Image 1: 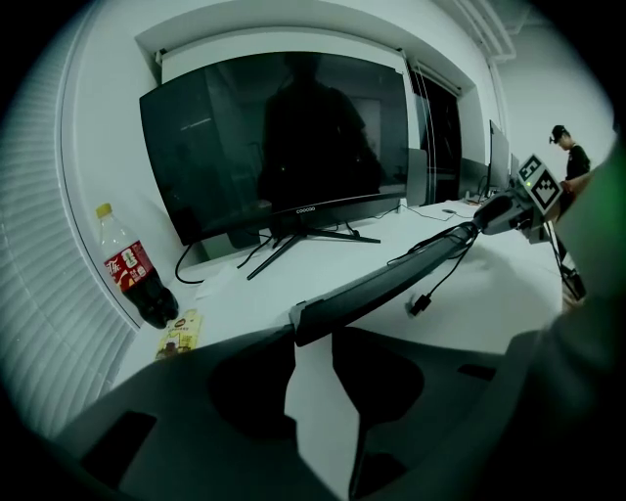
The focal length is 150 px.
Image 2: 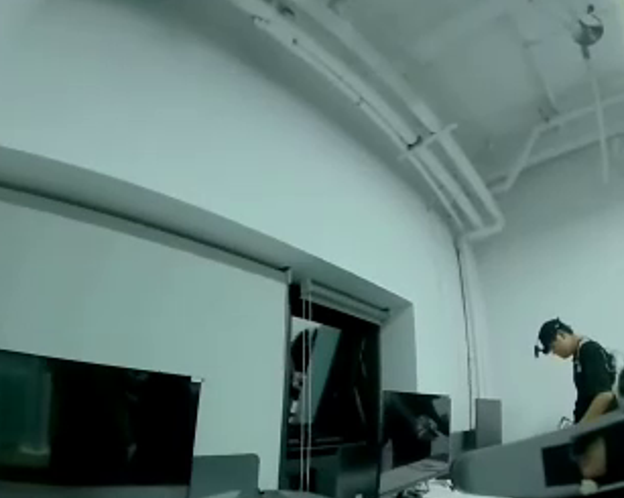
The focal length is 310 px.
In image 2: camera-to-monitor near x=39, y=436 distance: 35.2 centimeters
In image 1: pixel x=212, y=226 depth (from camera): 30.3 centimeters
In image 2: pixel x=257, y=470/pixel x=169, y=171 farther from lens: Pixel x=169, y=171
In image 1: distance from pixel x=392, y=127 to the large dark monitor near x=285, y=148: 27.8 centimeters
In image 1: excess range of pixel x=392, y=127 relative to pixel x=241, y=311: 4.6 centimeters
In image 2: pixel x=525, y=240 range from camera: 257.7 centimeters
